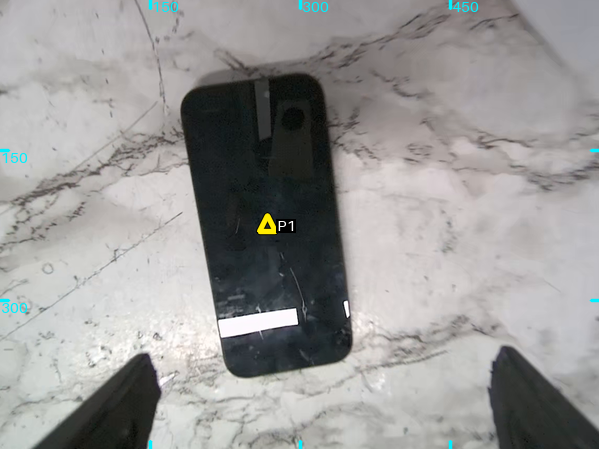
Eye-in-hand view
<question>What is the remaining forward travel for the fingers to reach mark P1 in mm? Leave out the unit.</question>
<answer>88</answer>
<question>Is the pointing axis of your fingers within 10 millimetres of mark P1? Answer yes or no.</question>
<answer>no</answer>
